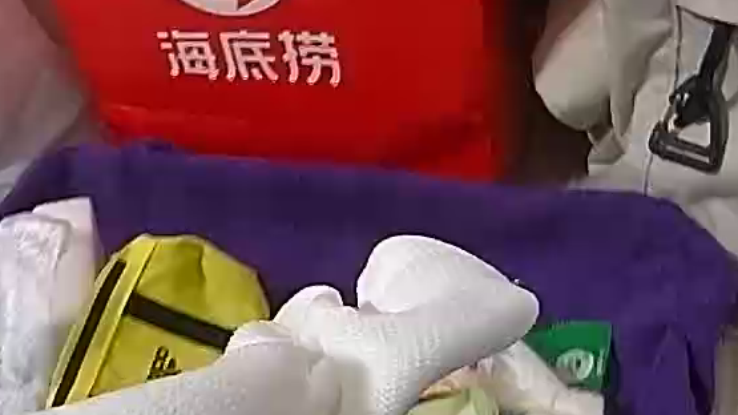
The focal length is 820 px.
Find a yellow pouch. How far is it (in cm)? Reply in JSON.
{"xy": [170, 299], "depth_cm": 32.7}
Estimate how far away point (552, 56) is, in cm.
35.8
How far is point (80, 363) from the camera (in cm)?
31.0
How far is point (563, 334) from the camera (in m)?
0.327
